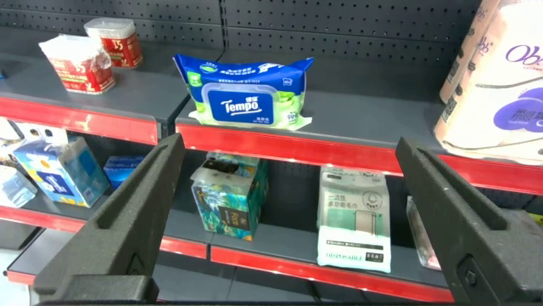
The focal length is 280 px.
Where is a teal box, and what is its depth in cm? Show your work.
Pixel: (63, 168)
Opposite edges: (44, 142), (92, 202)
Size in pixels = sqrt((92 - 44)**2 + (202 - 142)**2) = 77 px
Actual size ~ 19.3 cm
Depth = focal length * actual size / size in pixels = 280 * 19.3 / 77 = 70.2 cm
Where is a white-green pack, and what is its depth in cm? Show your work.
Pixel: (353, 218)
Opposite edges: (317, 217), (388, 221)
Size in pixels = sqrt((388 - 317)**2 + (221 - 217)**2) = 71 px
Actual size ~ 17.3 cm
Depth = focal length * actual size / size in pixels = 280 * 17.3 / 71 = 68.2 cm
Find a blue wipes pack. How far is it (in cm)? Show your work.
Pixel: (248, 94)
Opposite edges: (189, 91), (304, 94)
Size in pixels = sqrt((304 - 189)**2 + (94 - 91)**2) = 115 px
Actual size ~ 16.4 cm
Depth = focal length * actual size / size in pixels = 280 * 16.4 / 115 = 39.9 cm
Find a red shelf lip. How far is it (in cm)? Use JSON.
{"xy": [134, 130], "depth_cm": 45.5}
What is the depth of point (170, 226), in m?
0.74
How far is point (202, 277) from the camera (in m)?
1.04
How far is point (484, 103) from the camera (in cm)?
34.4
